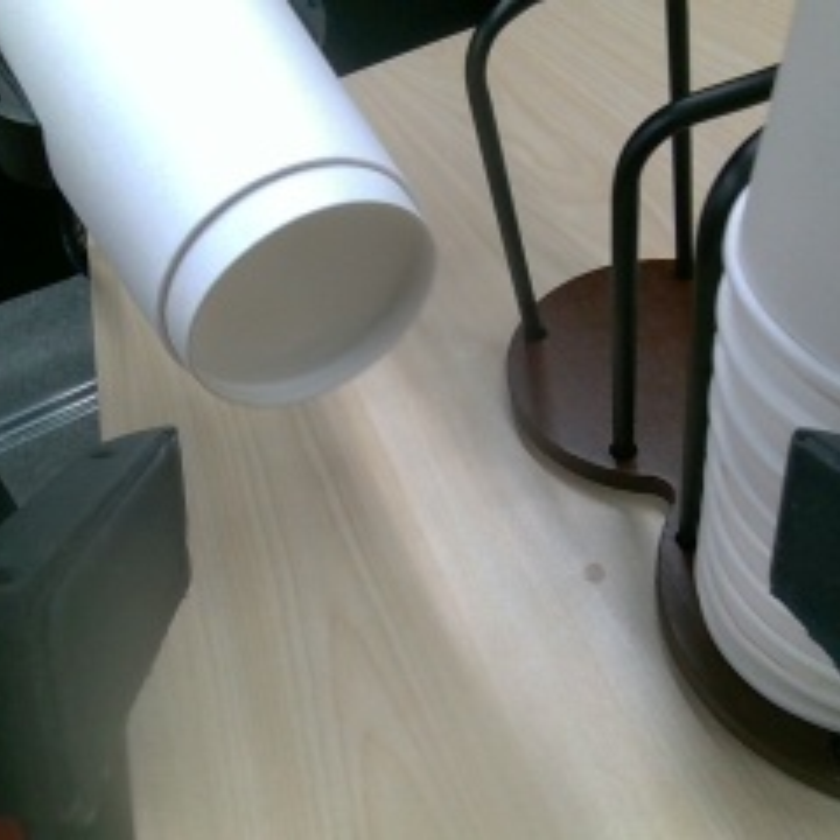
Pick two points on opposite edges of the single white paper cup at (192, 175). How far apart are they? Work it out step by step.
Actual size ≈ 6.3 cm
Opposite edges: (94, 240), (337, 81)
Size in the image = sqrt((337 - 94)^2 + (240 - 81)^2) = 290 px
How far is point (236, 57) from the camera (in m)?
0.15
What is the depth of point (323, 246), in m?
0.15
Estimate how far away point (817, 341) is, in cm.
10.9
